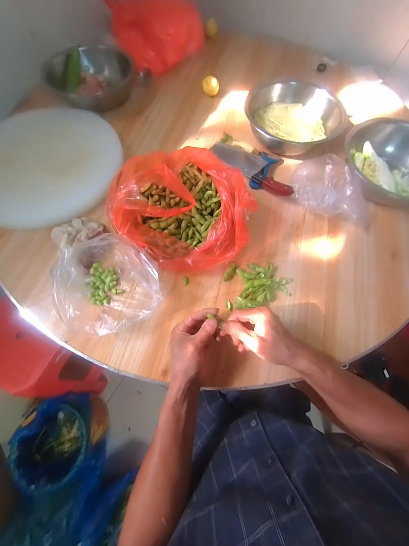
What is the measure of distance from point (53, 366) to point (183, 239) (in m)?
0.641

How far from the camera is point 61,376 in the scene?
28.08 inches

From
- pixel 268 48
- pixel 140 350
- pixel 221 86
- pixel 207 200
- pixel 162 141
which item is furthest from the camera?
pixel 268 48

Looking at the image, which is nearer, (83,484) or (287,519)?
(287,519)

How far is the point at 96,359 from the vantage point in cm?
40.6

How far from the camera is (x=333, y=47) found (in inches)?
33.12

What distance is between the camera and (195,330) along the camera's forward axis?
37.2cm

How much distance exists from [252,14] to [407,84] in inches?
26.96

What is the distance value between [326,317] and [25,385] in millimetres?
871

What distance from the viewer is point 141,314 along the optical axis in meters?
0.424

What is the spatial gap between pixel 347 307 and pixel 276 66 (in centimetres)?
92.8

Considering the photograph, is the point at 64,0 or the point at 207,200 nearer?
the point at 207,200

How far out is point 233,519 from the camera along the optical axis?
234 millimetres

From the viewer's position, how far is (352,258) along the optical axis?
496 mm

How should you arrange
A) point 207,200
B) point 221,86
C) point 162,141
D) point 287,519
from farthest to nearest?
1. point 221,86
2. point 162,141
3. point 207,200
4. point 287,519

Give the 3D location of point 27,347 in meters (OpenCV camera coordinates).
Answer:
(-0.572, 0.240, 0.662)

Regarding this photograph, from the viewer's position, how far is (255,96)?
1.890 ft

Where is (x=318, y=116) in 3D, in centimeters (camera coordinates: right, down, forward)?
(33.9, -46.5, 60.9)

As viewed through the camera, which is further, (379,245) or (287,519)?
(379,245)

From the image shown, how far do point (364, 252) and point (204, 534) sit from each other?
0.589m

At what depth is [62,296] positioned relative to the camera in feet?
1.166

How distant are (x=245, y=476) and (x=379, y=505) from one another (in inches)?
6.19

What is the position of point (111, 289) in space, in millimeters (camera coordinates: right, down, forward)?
(-205, 36, 452)
